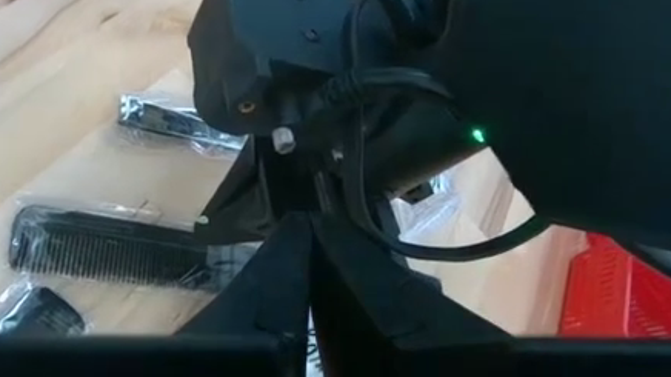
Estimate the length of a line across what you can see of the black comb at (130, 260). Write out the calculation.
Real span ≈ 2.8 cm
Opposite edges: (128, 282), (135, 222)
Span in the image = √((135 - 128)² + (282 - 222)²) = 60 px
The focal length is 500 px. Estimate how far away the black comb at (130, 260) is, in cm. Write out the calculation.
Distance = focal length · real span / span in the image = 500 · 2.8 / 60 = 23.3 cm
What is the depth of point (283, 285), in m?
0.069
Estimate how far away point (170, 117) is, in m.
0.277
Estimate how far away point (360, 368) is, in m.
0.069
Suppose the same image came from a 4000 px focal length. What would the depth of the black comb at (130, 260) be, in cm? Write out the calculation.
Distance = focal length · real span / span in the image = 4000 · 2.8 / 60 = 186.7 cm
